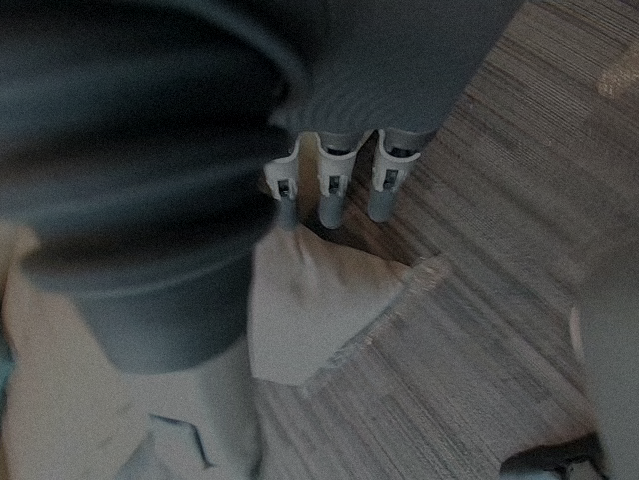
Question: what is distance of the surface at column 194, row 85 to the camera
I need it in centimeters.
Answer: 4.5 cm

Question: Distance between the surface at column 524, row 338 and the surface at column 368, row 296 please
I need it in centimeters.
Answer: 25.3 cm

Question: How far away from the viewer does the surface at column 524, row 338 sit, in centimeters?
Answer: 48.3 cm

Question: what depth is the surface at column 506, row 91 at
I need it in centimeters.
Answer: 49.0 cm

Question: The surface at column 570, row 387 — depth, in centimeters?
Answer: 44.8 cm

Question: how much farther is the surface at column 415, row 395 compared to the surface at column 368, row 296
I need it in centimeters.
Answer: 7.7 cm

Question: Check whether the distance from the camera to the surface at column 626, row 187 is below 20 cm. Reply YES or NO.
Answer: NO

